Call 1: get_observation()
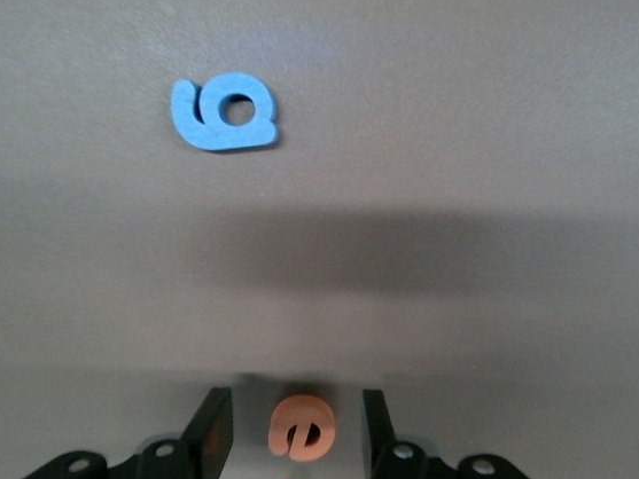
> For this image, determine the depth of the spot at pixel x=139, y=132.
15.5 cm.
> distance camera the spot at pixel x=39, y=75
15.1 cm.
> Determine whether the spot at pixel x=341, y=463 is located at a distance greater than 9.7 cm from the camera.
Yes.
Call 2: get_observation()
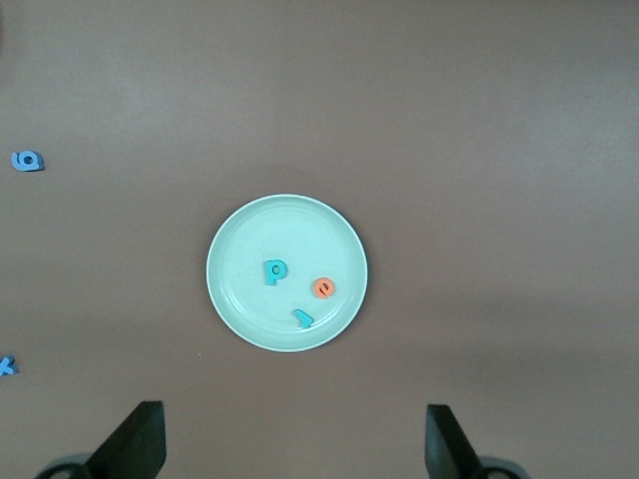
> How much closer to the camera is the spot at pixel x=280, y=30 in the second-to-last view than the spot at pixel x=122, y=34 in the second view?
39.1 cm.
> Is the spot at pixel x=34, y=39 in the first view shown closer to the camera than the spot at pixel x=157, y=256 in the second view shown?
Yes.
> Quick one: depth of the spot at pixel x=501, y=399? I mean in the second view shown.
58.4 cm.
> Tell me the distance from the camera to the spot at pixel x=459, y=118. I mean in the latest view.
54.0 cm.
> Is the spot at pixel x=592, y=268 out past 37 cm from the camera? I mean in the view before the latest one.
No.
